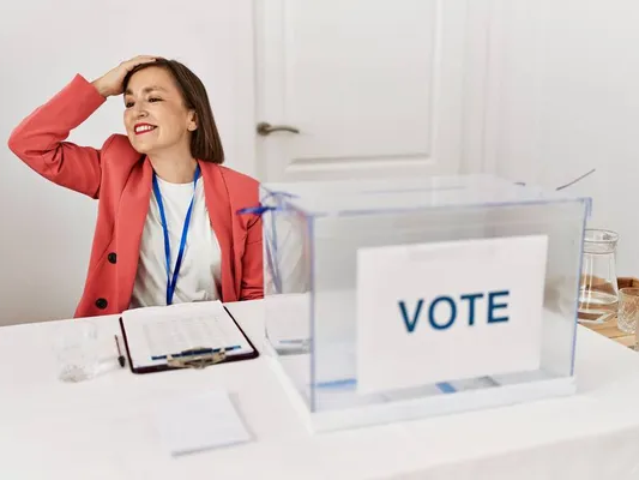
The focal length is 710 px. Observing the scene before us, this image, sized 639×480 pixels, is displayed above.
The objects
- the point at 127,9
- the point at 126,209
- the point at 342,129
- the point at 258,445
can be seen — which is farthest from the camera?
the point at 342,129

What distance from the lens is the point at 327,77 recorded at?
271 cm

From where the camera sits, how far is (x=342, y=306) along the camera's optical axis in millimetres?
823

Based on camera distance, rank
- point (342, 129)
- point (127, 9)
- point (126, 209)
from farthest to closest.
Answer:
point (342, 129)
point (127, 9)
point (126, 209)

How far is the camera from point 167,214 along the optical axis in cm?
159

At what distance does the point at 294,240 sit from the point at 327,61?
193 centimetres

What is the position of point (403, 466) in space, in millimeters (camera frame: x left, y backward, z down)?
(-91, -767, 245)

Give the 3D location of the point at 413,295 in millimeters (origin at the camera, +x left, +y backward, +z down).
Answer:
(-111, -844, 66)

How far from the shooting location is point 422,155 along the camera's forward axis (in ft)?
9.65

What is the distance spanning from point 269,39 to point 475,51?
90 cm

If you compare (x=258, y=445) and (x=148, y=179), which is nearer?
(x=258, y=445)

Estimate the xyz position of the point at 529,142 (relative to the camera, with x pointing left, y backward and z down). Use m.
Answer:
(-0.89, -3.00, -0.41)

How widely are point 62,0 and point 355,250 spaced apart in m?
1.84

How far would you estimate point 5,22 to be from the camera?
2.21 metres

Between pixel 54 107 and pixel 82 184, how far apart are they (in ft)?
0.59

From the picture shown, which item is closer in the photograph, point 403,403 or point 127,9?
point 403,403

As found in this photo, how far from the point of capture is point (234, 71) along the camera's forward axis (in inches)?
97.7

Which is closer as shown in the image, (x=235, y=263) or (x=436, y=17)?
(x=235, y=263)

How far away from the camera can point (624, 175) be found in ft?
9.10

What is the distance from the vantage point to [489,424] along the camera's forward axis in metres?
0.86

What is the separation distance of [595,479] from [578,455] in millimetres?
49

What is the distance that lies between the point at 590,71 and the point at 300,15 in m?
1.18

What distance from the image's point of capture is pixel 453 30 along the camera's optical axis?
2.87 m
